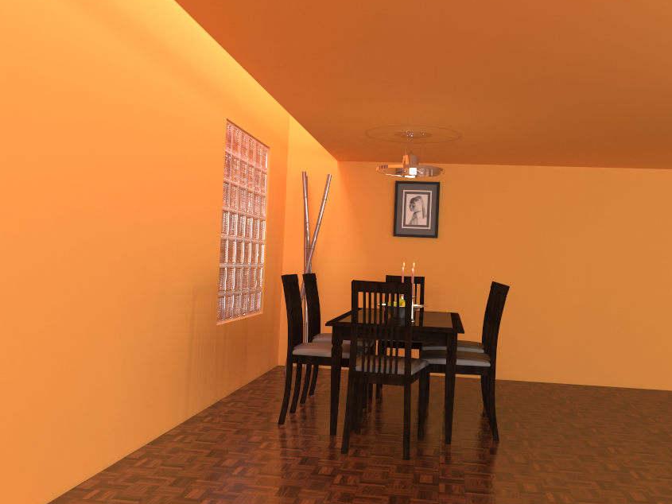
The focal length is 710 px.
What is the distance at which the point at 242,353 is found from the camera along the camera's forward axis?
15.8ft

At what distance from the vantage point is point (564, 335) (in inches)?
218

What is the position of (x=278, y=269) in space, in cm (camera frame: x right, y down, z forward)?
(-47, 14, 575)

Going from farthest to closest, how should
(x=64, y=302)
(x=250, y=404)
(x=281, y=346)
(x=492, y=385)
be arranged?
1. (x=281, y=346)
2. (x=250, y=404)
3. (x=492, y=385)
4. (x=64, y=302)

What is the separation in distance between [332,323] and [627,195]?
3107mm

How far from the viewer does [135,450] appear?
125 inches

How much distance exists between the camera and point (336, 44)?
2701mm

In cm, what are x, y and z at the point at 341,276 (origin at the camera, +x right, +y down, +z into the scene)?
(5, 20, 581)

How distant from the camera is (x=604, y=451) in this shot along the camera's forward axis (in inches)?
137

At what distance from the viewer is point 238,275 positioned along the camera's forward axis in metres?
4.70

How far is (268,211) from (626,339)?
9.67 feet

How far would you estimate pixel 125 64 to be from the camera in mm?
2907

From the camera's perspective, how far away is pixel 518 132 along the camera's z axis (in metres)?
4.25

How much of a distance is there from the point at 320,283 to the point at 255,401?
5.41ft

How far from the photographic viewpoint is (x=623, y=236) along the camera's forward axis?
548 centimetres

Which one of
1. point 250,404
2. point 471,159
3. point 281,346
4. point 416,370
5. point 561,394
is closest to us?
point 416,370

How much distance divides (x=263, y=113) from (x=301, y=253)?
1.30m

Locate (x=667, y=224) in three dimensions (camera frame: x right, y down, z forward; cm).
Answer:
(258, -21, 543)

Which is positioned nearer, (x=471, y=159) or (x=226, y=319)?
(x=226, y=319)

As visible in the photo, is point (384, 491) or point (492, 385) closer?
point (384, 491)

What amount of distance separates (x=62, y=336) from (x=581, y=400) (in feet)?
11.8

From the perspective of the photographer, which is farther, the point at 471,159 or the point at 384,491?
the point at 471,159

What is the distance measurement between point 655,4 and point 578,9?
0.23 meters
